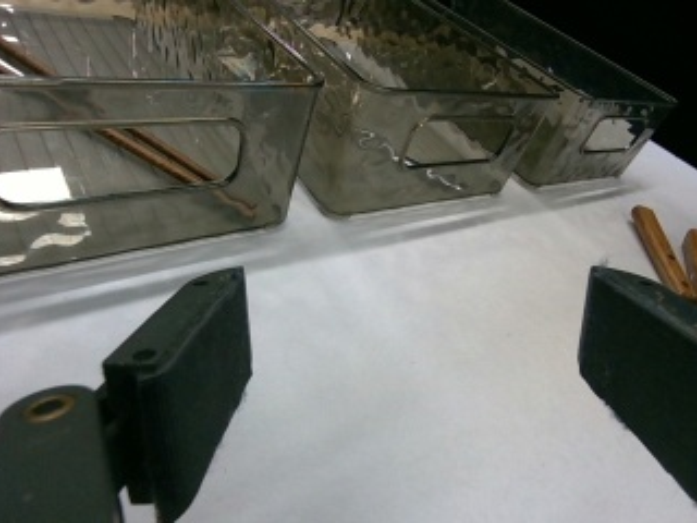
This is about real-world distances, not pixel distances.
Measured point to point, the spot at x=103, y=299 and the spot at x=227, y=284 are 11.7 cm apart.
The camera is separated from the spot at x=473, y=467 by 17.1 cm.
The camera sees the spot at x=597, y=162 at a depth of 37.9 cm.
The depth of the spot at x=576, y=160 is 35.7 cm.
